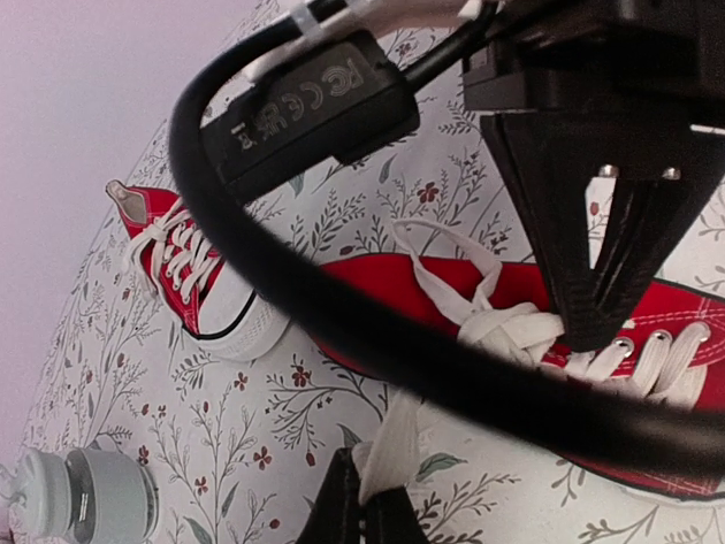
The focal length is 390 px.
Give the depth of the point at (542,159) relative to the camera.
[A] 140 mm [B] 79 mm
[B] 79 mm

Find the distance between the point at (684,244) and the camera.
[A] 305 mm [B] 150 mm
[B] 150 mm

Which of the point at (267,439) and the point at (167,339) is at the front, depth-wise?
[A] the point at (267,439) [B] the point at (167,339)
[A] the point at (267,439)

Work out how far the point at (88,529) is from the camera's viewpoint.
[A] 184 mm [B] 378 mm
[A] 184 mm

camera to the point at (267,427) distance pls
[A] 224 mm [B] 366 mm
[A] 224 mm

